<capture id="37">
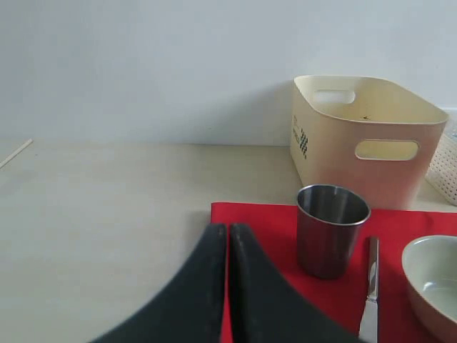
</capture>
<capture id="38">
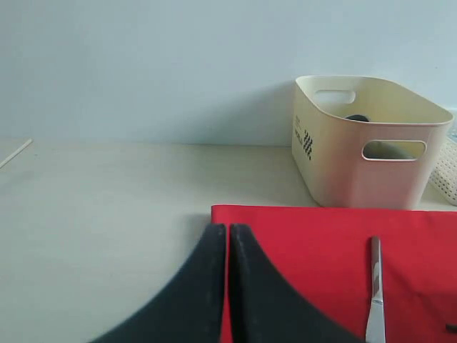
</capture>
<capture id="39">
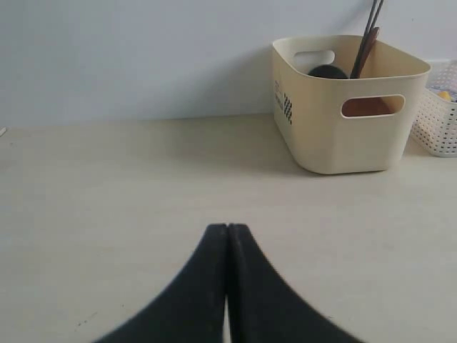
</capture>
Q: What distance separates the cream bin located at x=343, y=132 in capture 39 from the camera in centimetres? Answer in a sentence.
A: The cream bin located at x=343, y=132 in capture 39 lies at roughly 45.5cm from the camera.
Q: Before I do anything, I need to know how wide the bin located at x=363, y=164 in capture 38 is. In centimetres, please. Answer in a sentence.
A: The bin located at x=363, y=164 in capture 38 measures 23.9cm across.
